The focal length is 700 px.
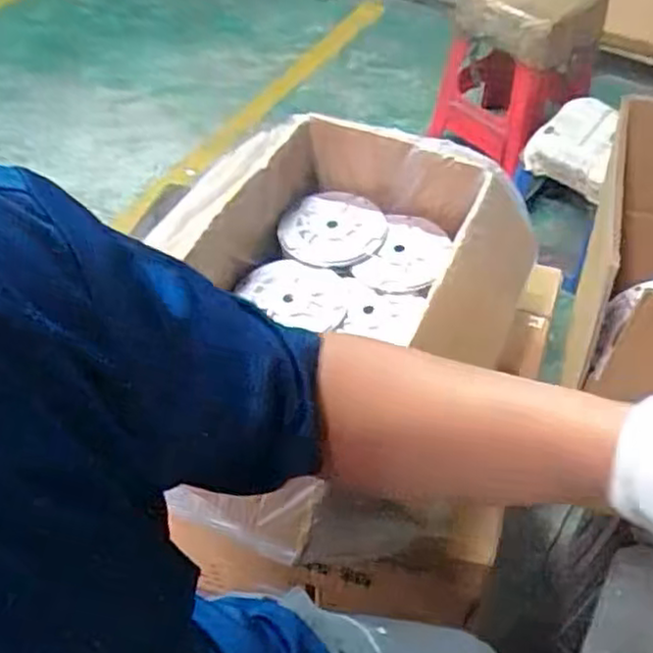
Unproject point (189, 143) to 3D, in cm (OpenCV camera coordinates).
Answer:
(-40.1, -54.3, 224.0)

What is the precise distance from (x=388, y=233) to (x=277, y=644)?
1.801 ft

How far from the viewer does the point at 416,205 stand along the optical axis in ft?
3.083

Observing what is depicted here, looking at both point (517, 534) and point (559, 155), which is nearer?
point (517, 534)

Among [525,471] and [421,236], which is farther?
[421,236]

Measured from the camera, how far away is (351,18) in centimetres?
254.6

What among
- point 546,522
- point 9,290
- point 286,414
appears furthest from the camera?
point 546,522

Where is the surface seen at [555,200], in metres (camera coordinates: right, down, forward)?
(0.633, -0.343, 1.921)

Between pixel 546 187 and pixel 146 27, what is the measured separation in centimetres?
148.2

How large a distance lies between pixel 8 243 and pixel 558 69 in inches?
73.59

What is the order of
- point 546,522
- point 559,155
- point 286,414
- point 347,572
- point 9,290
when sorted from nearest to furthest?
point 9,290 → point 286,414 → point 347,572 → point 546,522 → point 559,155

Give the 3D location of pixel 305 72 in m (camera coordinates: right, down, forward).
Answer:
(-0.055, -0.796, 2.331)

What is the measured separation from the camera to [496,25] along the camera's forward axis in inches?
68.98

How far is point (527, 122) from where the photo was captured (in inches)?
80.39

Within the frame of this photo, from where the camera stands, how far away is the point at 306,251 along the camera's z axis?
2.991ft

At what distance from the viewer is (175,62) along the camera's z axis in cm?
247.8

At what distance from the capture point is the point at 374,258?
2.985 feet

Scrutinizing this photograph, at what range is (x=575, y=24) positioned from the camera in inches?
68.42

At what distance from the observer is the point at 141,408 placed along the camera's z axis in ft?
0.990

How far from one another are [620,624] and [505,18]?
60.09 inches

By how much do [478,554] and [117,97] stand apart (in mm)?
1961

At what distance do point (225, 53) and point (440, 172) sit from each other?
1.799m

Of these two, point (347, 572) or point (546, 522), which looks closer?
point (347, 572)
